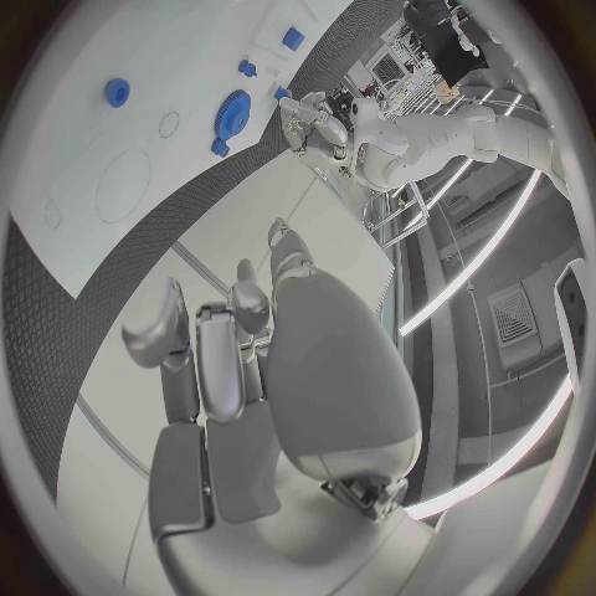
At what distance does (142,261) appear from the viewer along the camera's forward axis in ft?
0.62

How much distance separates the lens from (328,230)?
117.7cm

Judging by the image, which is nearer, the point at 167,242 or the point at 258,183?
the point at 167,242

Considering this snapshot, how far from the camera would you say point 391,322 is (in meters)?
2.38

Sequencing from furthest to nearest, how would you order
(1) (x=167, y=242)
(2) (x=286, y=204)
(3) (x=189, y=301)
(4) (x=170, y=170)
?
(2) (x=286, y=204) > (3) (x=189, y=301) > (1) (x=167, y=242) > (4) (x=170, y=170)

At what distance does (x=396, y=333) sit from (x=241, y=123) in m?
2.64

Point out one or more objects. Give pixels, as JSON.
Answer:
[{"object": "blue gear", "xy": [231, 112]}, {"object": "board", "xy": [162, 51]}]

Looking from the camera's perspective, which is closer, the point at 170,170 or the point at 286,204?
the point at 170,170

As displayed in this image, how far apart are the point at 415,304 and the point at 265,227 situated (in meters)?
2.66

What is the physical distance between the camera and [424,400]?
5.166 feet

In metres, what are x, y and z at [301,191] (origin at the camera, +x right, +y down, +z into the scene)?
(0.060, -0.590, 1.074)

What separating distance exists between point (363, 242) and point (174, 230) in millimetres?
1322

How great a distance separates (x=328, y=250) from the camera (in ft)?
3.93

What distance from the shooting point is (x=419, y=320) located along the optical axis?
153.1 cm

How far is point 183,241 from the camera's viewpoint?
0.79 m

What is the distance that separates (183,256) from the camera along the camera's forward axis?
0.77 meters

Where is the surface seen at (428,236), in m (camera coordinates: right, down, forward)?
(2.712, -0.983, 2.601)

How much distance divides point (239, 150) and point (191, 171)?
12.4 centimetres
